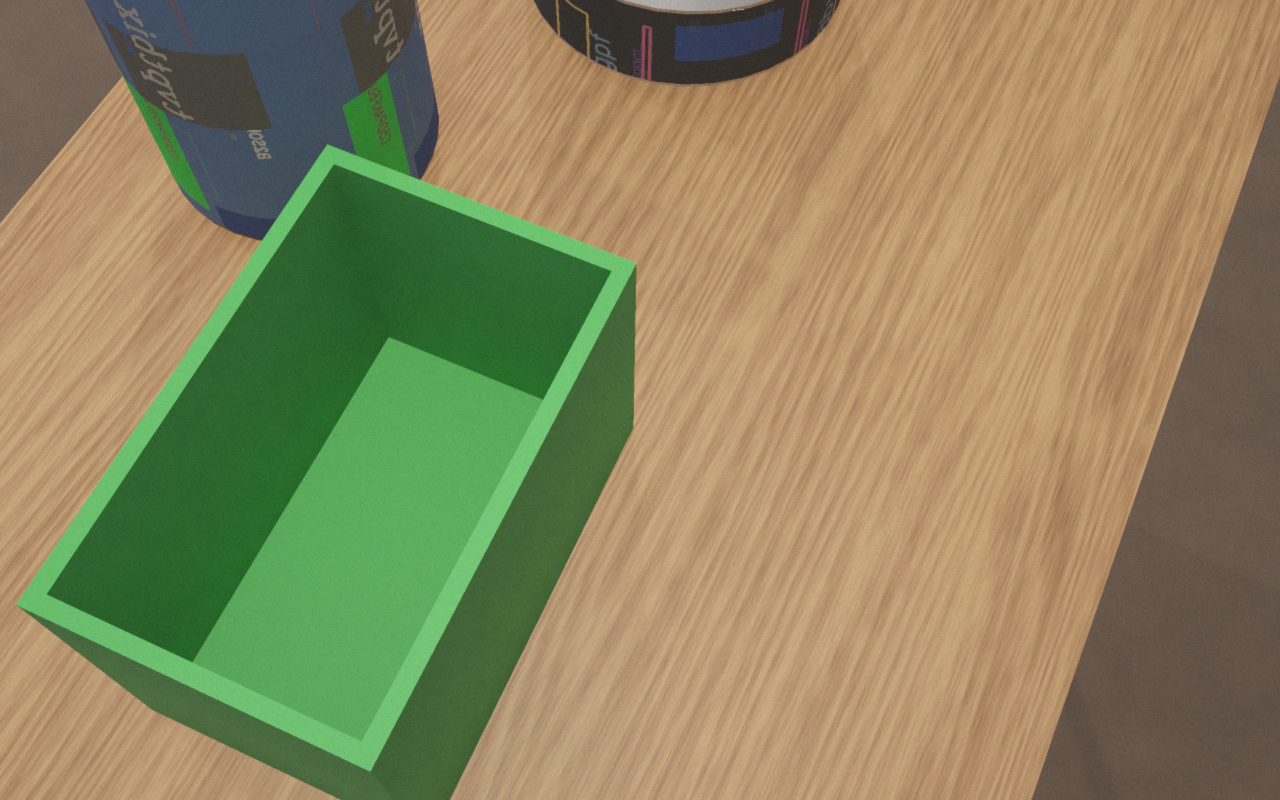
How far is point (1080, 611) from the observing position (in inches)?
11.19

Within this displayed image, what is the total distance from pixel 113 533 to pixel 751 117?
0.188 meters

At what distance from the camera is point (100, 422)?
0.301 meters

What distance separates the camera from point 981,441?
0.989 feet

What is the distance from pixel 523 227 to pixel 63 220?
143 millimetres

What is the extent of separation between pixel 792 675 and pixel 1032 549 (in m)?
0.060

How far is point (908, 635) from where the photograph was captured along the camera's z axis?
281 mm

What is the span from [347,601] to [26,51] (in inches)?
30.68

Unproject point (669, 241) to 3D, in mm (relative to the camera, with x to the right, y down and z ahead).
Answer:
(7, -38, 324)

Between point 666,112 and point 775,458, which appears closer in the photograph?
point 775,458

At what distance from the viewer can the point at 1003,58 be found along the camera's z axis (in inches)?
13.79

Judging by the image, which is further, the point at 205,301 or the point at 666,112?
the point at 666,112

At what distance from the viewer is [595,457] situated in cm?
27.3

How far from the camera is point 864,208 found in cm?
32.9

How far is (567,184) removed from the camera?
0.331m

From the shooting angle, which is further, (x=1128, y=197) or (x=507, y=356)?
(x=1128, y=197)

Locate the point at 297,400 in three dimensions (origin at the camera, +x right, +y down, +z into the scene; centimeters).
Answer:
(-6.9, 0.0, 27.4)
